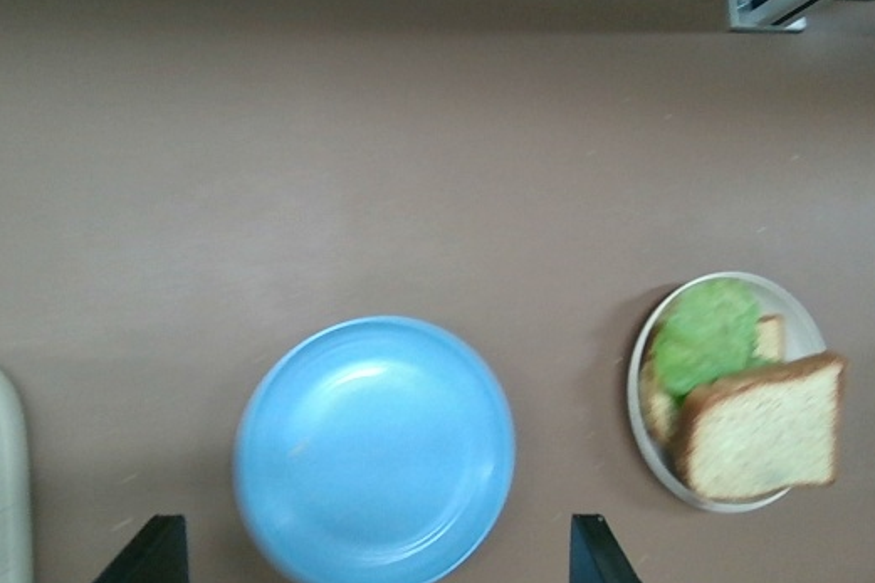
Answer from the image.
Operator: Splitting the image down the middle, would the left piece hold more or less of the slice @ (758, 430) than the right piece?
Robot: Less
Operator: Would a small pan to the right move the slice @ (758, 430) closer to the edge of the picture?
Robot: No
